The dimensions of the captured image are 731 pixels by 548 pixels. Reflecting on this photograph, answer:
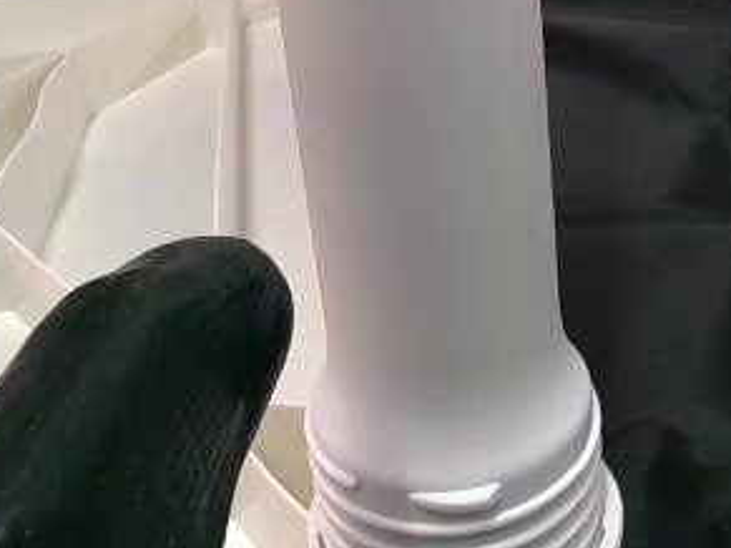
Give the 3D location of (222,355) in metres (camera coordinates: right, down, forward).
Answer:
(-0.012, 0.006, 0.087)

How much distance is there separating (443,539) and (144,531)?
0.323 feet

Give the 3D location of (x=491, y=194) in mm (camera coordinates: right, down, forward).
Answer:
(18, -12, 145)

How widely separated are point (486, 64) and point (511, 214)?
0.025m

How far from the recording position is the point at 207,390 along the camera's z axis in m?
0.085

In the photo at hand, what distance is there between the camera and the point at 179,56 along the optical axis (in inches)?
19.90

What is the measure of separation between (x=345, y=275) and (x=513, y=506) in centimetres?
4.7

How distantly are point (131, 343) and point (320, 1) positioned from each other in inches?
2.71

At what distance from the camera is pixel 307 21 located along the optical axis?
136mm

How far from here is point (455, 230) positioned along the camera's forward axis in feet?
0.477

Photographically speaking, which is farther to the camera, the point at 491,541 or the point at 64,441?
the point at 491,541

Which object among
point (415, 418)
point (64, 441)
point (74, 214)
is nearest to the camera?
point (64, 441)

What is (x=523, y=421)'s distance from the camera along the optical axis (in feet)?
0.538

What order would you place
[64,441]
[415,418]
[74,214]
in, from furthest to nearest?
[74,214], [415,418], [64,441]

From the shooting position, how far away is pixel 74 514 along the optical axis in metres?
0.068

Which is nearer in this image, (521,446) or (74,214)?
(521,446)

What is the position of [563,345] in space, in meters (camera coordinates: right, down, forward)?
(0.034, 0.012, 0.172)

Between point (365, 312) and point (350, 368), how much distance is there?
0.50 inches

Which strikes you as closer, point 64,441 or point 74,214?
point 64,441

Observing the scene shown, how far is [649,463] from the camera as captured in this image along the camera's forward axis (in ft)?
0.839

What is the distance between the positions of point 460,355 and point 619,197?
24.4cm

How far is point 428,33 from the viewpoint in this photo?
130mm

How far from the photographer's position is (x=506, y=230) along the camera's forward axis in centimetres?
14.9
